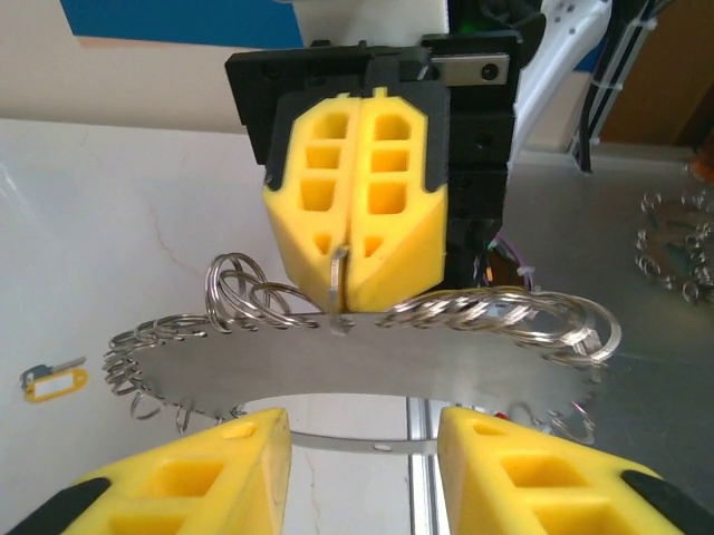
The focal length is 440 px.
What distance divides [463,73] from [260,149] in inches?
3.14

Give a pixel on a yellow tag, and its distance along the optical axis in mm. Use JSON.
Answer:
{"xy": [54, 382], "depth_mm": 394}

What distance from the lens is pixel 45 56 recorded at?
0.667 m

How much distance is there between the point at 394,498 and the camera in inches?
13.54

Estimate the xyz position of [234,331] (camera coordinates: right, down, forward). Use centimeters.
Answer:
(-3.5, 1.9, 12.6)

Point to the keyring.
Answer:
(339, 285)

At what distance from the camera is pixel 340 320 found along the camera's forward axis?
11.1cm

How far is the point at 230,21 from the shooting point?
0.619m

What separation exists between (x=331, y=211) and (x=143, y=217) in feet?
1.714

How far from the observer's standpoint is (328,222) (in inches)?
4.44

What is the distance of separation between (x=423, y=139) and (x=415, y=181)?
1.4cm

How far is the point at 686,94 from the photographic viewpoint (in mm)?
808

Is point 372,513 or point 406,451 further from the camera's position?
point 406,451

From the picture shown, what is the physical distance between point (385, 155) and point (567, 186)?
2.043 feet

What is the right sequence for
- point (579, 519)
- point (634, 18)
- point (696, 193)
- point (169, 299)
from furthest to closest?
point (696, 193) → point (634, 18) → point (169, 299) → point (579, 519)

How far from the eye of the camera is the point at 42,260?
1.644 ft

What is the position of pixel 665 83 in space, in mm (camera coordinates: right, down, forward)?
(521, -311, 734)

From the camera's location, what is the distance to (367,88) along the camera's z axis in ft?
0.431

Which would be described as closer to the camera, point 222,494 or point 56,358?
point 222,494
